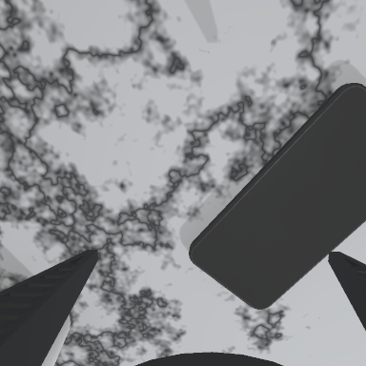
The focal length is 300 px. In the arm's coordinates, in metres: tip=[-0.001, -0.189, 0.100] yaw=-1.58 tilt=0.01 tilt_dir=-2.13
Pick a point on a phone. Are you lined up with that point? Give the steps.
Phone: at (309, 197)
Spot straight below the gripper: (211, 207)
Offset right in the image ≈ 0.058 m
Offset up in the image ≈ 0.010 m
Image right, in the arm's axes = (cos(yaw), sin(yaw)) = (cos(-1.58), sin(-1.58)) = (-0.009, -1.000)
Image up, in the arm's axes = (-sin(yaw), cos(yaw)) = (1.000, -0.009)
Move = offset right · image right + offset up · image up = 0.058 · (-0.009, -1.000) + 0.010 · (1.000, -0.009) = (0.009, -0.058) m
Goal = tip + move = (-0.001, -0.189) + (0.009, -0.058) = (0.008, -0.247) m
Distance to move = √(0.009² + (-0.058)²) = 0.059 m
Lined up (within 0.02 m)? 0.059 ≥ 0.02, so no
